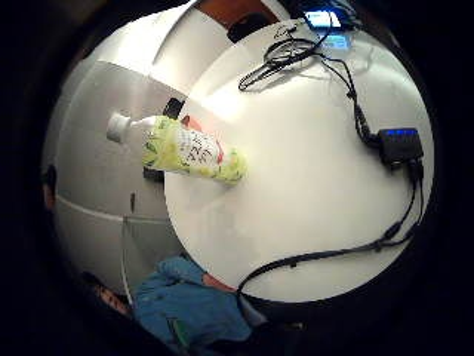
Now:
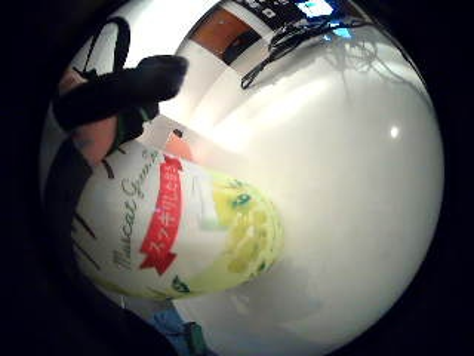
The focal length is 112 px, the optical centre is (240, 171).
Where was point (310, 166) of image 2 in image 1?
[258, 146]
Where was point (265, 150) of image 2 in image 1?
[245, 136]
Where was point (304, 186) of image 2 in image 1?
[255, 152]
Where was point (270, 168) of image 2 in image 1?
[246, 144]
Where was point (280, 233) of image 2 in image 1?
[245, 167]
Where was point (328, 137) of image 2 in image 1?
[267, 136]
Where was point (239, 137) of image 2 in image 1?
[234, 125]
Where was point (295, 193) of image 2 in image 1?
[252, 154]
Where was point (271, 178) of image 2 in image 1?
[245, 148]
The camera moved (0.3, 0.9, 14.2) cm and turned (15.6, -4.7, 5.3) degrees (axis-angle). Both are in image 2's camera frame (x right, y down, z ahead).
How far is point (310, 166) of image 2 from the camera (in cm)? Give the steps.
Match in image 1: (258, 146)
Lens distortion: too large to triangulate
Estimated depth ≈ 6.6 cm
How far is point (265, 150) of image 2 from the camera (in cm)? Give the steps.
Match in image 1: (245, 136)
Lens distortion: small
Corrected for the turn = (245, 136) rotated by (-15.6, 4.7, -5.3) degrees = (252, 167)
Disparity in y = 167 - 150 = 17 px
Pixels from centre = 167 - 171 = -4 px
Depth = (focal length * move down - pixels from centre * move ahead) / disparity = (112 * 0.9 - (-4) * 14.2) / 17 = (100.8 - (-56.8)) / 17 = 157.6 / 17 = 9.3 cm
